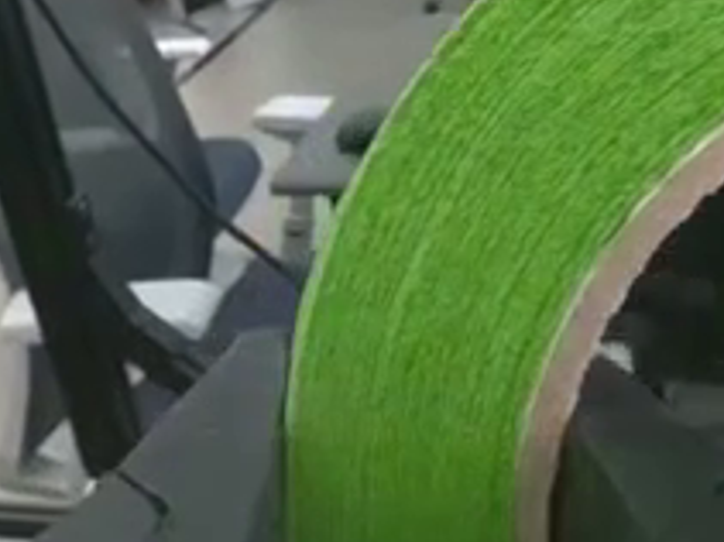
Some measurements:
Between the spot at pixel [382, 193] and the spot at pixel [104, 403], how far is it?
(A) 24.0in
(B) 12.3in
A
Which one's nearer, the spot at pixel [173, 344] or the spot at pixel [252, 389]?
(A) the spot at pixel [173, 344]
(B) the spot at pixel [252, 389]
B
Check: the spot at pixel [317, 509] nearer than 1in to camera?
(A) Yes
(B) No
B
